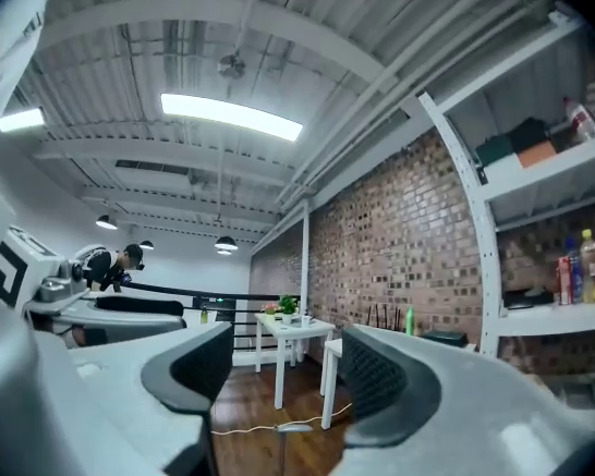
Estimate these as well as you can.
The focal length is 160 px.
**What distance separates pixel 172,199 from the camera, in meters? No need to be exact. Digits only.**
3.15

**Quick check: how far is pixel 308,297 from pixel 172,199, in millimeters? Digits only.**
3588

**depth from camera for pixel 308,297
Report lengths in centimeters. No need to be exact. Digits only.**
241

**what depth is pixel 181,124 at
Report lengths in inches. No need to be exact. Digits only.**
61

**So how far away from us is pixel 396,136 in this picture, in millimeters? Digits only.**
1367

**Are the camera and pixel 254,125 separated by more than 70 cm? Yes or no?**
yes

